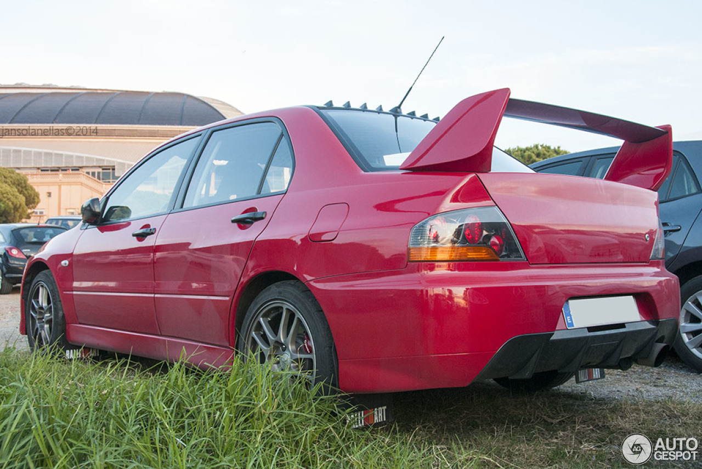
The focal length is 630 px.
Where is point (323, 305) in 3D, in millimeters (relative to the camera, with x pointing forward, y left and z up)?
(2561, 112, -286)

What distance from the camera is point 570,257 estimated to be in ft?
8.25

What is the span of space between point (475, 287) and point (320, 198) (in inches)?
32.9

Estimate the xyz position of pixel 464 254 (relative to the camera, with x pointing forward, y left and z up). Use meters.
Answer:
(2.32, -0.41, -0.07)

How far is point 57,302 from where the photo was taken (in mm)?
4672

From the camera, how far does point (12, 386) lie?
271 centimetres

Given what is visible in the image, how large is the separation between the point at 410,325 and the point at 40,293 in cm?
375

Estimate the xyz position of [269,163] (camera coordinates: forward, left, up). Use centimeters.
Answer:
(321, 41, 36)

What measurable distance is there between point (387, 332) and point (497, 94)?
105cm

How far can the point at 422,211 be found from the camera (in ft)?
7.77

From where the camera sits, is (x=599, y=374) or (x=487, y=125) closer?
(x=487, y=125)

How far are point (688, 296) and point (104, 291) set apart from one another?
13.3ft

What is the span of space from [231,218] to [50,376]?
1099 mm

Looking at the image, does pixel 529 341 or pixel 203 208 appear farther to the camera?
pixel 203 208

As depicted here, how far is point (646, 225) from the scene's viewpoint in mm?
2877

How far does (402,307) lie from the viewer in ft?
7.55

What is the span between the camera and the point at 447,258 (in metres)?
2.31

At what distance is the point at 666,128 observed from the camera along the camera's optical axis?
130 inches

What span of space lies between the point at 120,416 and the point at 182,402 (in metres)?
0.24

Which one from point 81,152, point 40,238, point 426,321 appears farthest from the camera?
point 81,152

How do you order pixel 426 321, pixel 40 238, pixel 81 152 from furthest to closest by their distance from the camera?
pixel 81 152 > pixel 40 238 > pixel 426 321

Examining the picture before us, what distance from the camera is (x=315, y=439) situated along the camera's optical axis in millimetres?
2324
